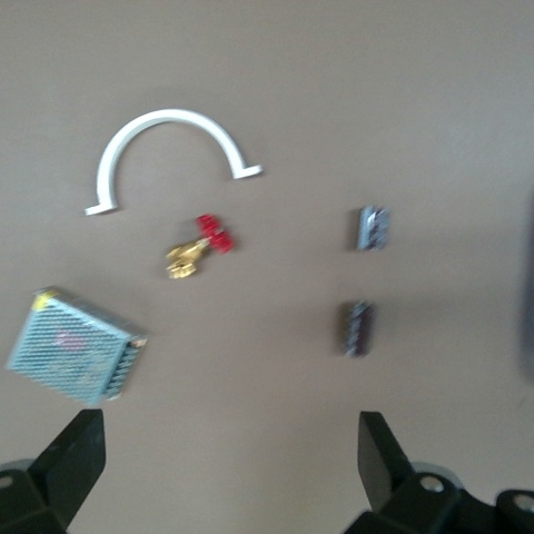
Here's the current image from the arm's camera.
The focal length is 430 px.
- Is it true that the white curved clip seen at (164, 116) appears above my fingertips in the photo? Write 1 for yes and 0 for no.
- 1.
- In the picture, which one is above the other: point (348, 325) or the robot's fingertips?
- Point (348, 325) appears above the robot's fingertips in the picture.
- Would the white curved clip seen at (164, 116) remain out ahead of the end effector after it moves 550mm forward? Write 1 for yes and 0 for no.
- 0
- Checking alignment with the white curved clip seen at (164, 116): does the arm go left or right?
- Left for the white curved clip seen at (164, 116).
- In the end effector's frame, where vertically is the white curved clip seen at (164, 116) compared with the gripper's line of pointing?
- Just 208mm up.
